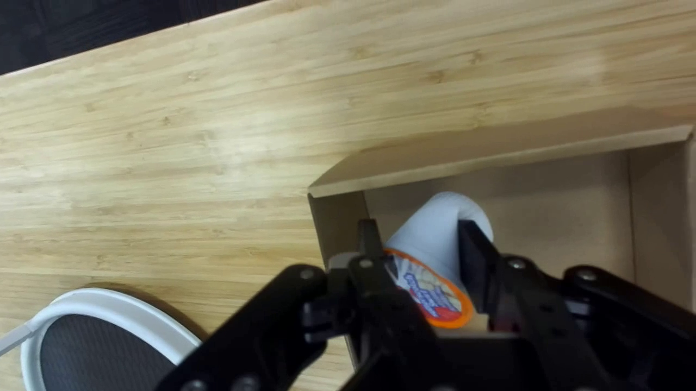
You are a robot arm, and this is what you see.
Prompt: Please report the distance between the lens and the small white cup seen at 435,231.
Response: The small white cup seen at 435,231 sits about 167 millimeters away.

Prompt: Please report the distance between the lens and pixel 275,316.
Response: Pixel 275,316 sits about 99 millimeters away.

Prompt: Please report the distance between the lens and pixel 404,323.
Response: Pixel 404,323 sits about 91 millimeters away.

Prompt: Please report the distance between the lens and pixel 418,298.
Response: Pixel 418,298 sits about 162 millimeters away.

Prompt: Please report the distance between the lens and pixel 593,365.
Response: Pixel 593,365 sits about 76 millimeters away.

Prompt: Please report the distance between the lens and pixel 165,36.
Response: Pixel 165,36 sits about 275 millimeters away.

